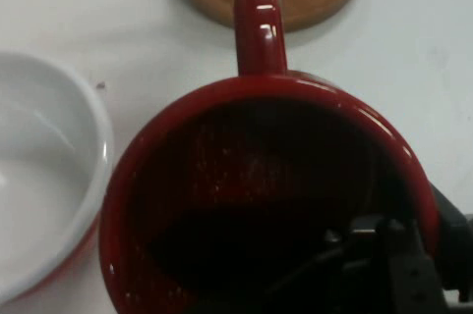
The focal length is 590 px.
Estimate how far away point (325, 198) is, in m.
0.203
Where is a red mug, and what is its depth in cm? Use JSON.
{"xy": [266, 159], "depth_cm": 20.1}
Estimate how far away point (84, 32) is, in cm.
42.1
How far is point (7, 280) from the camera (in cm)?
27.3
